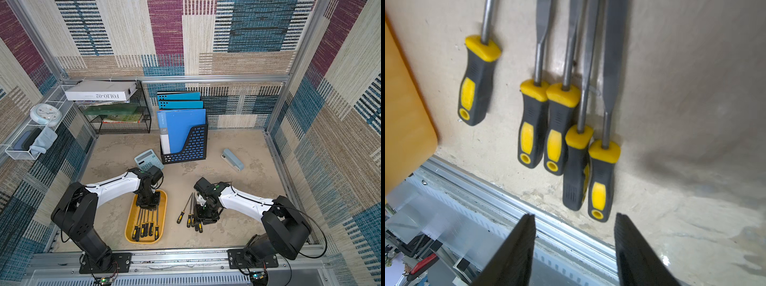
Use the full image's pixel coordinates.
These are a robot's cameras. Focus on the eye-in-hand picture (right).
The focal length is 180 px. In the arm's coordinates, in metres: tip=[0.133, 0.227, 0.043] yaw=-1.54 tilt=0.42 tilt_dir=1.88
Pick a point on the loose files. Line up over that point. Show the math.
Loose files: pixel (556, 128)
Going straight down, the gripper lands at: (590, 191)
Offset right in the image ≈ -0.021 m
Offset up in the image ≈ 0.039 m
Image right, in the arm's axes = (cos(yaw), sin(yaw)) = (cos(-1.54), sin(-1.54)) = (0.031, -1.000)
Image up, in the arm's axes = (-sin(yaw), cos(yaw)) = (1.000, 0.031)
Move = offset right × image right + offset up × image up = -0.021 × (0.031, -1.000) + 0.039 × (1.000, 0.031) = (0.038, 0.022) m
Goal = tip + move = (0.133, 0.227) + (0.038, 0.022) = (0.171, 0.249) m
Length of the move = √(0.038² + 0.022²) = 0.044 m
Lined up to begin with (within 0.02 m)? 0.044 ≥ 0.02, so no
